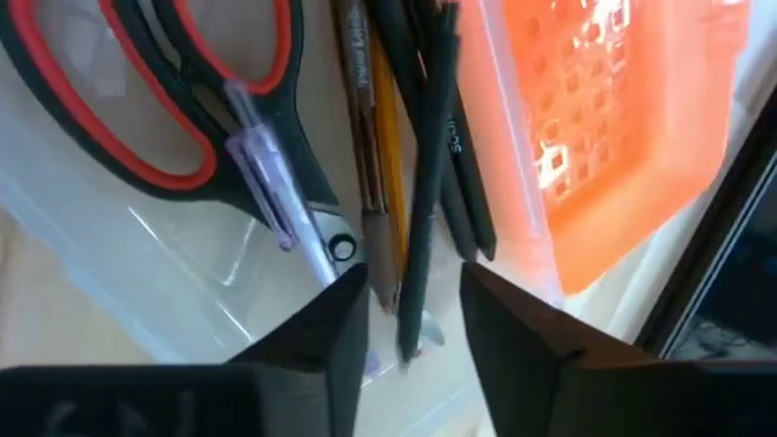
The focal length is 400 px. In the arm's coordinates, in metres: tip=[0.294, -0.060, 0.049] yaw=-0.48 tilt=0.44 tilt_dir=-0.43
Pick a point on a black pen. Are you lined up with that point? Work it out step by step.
Black pen: at (424, 208)
Going straight down, the gripper lands at: (366, 234)
Gap right in the picture ~ 0.018 m
Gap up in the picture ~ 0.011 m
Picture right, in the arm's axes = (cos(yaw), sin(yaw)) = (cos(-0.48), sin(-0.48)) = (0.887, -0.462)
Picture up, in the arm's axes = (-sin(yaw), cos(yaw)) = (0.462, 0.887)
Move = gap right * picture right + gap up * picture up = 0.018 * (0.887, -0.462) + 0.011 * (0.462, 0.887) = (0.021, 0.001) m
Target = tip + move = (0.294, -0.060) + (0.021, 0.001) = (0.315, -0.059) m
Length of the move = sqrt(0.021**2 + 0.001**2) = 0.021 m
Lined up (within 0.02 m)? 0.021 >= 0.02, so no
